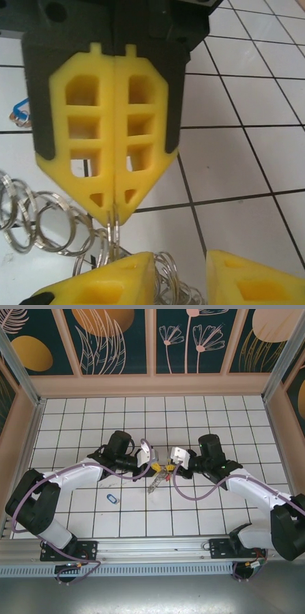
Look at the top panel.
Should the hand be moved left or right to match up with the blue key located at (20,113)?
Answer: left
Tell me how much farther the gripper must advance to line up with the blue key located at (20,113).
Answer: 20.8 cm
